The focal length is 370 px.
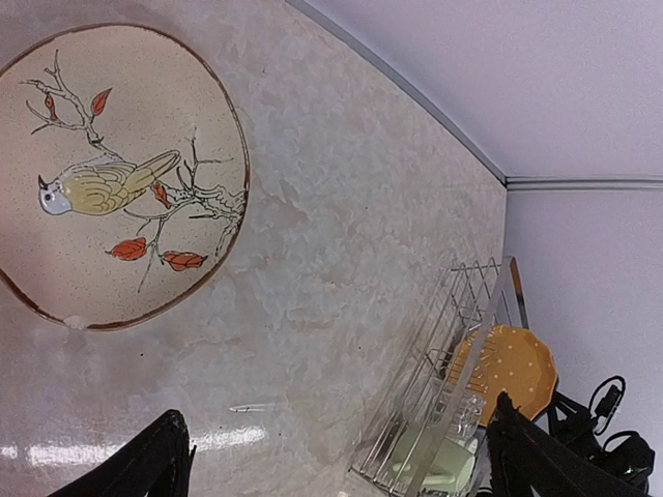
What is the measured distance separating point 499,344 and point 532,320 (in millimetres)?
291

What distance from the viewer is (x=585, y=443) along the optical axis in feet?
1.351

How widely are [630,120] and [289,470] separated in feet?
2.372

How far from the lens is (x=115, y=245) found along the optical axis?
20.8 centimetres

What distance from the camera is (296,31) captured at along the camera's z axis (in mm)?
335

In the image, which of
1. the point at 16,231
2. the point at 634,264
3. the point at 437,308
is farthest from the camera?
the point at 634,264

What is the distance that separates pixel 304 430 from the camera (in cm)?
36.8

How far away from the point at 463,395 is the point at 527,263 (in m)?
0.569

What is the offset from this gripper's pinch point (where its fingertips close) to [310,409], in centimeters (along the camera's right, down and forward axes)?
(-2.6, 12.4, 28.0)

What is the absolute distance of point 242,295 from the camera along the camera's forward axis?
1.019 feet

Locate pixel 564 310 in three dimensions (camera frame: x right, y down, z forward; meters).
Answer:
(0.558, 0.147, 0.754)

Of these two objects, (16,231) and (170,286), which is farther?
(170,286)

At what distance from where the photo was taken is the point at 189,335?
0.897 ft

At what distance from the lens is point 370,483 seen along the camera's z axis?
445mm

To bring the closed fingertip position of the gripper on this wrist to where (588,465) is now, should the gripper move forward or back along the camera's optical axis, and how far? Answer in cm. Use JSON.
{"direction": "back", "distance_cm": 3.9}

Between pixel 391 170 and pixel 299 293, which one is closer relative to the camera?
pixel 299 293

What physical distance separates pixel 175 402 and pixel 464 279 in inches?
21.23

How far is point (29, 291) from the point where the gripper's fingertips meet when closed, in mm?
185

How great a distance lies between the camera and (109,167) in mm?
201

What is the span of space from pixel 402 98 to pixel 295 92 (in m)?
0.201

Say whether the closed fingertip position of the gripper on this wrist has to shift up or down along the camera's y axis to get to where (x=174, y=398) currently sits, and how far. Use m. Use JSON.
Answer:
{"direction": "down", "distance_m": 0.070}

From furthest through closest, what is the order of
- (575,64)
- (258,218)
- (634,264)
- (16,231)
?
(634,264), (575,64), (258,218), (16,231)

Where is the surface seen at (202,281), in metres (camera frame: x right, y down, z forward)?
(-0.089, 0.022, 0.239)

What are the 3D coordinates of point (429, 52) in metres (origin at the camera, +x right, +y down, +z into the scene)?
(0.132, -0.268, 0.437)

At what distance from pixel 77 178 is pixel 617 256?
97.2 cm

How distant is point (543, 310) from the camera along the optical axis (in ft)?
2.590

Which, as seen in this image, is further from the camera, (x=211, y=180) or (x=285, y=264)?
(x=285, y=264)
